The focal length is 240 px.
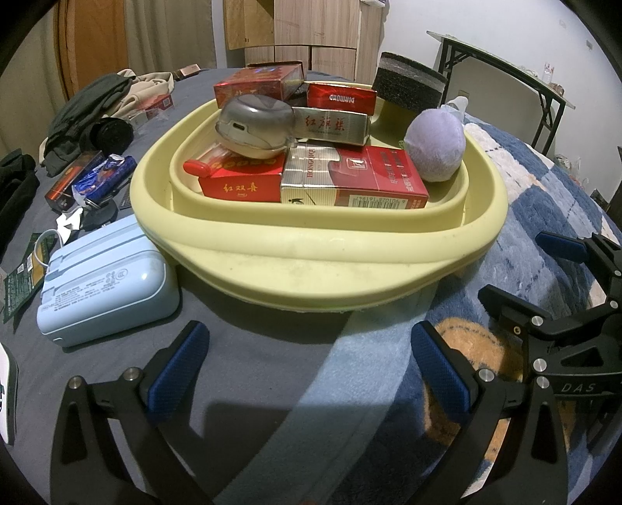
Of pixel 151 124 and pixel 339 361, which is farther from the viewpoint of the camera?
pixel 151 124

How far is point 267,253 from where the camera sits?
8.5 centimetres

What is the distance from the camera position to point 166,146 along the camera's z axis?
14.6 centimetres

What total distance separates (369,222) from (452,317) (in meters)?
0.069

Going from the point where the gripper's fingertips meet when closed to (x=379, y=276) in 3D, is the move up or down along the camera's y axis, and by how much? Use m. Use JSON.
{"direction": "up", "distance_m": 0.029}

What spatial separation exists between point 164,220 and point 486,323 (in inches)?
6.88

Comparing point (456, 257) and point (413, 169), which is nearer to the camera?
point (456, 257)

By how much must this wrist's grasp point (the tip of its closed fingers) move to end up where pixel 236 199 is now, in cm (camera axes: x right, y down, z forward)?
(-4.3, -7.2, 0.9)

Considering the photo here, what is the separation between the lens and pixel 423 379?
0.092 m

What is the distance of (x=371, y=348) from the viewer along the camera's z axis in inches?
4.02

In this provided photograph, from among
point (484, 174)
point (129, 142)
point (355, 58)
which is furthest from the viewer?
point (355, 58)

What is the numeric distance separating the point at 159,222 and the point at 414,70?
22.3 cm

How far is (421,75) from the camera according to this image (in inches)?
5.61

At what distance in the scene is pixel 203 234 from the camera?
87mm

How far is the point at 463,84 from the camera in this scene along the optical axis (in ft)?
3.934

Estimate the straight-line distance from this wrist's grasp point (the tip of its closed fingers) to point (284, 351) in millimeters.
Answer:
29

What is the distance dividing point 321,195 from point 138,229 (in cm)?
10.5

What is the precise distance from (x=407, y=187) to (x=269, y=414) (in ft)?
0.453

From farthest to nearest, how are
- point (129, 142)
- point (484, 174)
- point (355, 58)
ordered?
point (355, 58)
point (129, 142)
point (484, 174)

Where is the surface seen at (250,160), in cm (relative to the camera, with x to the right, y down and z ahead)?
(-3.4, -6.1, 13.5)

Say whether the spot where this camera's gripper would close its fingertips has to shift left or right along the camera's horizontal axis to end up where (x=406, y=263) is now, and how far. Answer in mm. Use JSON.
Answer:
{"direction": "right", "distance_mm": 37}

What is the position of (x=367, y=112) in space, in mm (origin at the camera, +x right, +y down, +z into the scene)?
(43, -104, 142)

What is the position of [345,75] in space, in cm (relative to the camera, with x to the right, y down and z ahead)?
(28.9, -138.1, 139.7)

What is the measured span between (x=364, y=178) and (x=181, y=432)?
0.165 m

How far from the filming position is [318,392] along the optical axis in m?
0.093

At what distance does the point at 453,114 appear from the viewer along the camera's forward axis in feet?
0.783

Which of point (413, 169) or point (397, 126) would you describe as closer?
point (413, 169)
